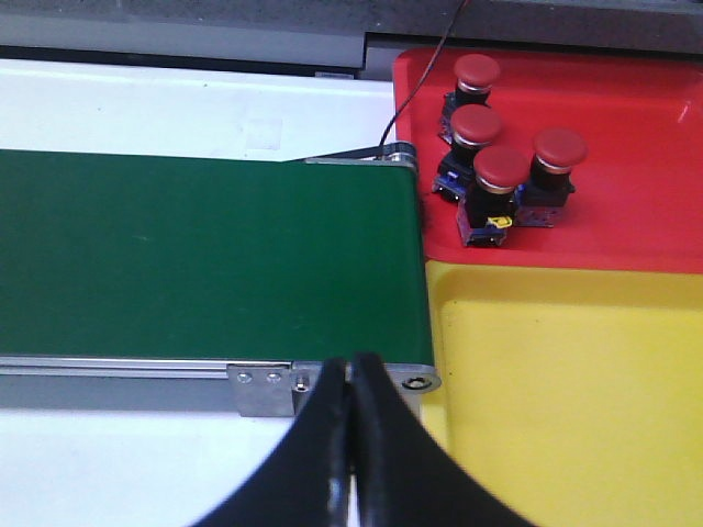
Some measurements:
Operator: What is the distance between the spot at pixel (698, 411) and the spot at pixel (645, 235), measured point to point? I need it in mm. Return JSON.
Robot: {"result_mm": 148}
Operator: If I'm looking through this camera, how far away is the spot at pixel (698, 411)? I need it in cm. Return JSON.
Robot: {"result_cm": 35.2}
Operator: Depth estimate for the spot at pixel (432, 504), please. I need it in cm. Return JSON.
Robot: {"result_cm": 6.3}
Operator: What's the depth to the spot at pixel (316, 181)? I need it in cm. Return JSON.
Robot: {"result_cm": 36.3}
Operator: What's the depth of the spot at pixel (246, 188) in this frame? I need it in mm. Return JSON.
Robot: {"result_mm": 355}
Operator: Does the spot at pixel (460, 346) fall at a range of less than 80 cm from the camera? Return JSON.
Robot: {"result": true}
